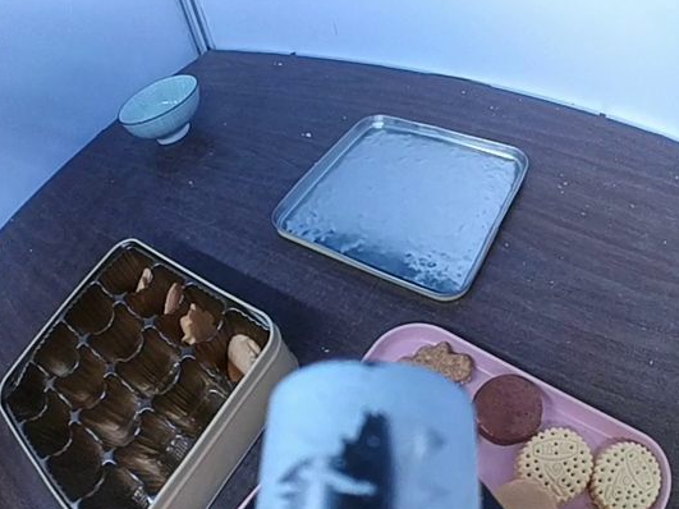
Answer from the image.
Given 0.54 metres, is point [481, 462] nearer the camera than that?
yes

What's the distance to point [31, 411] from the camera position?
That's 0.258 metres.

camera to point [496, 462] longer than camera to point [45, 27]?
no

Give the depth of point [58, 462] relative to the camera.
Looks like 0.227 metres.

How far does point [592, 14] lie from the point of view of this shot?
Point [592, 14] sits about 0.367 metres away.

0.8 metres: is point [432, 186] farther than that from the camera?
no

